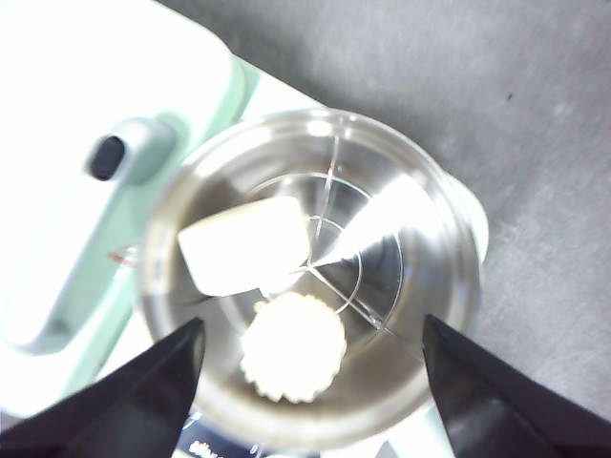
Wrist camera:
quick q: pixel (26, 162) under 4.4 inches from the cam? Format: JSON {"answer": false}
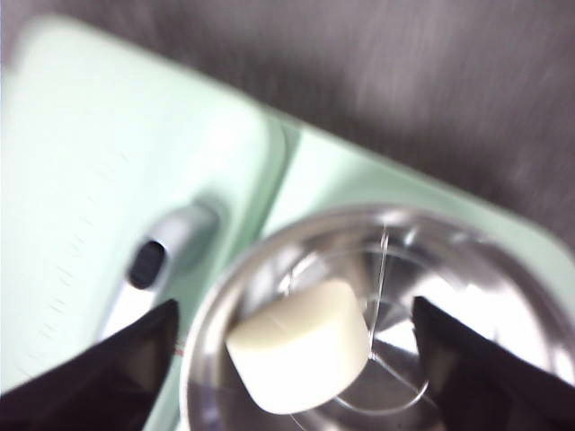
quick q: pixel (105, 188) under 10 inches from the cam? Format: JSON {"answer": true}
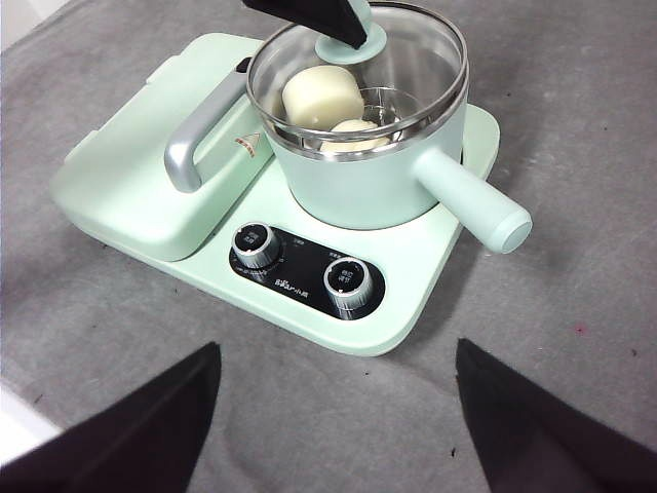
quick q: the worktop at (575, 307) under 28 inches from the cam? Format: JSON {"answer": true}
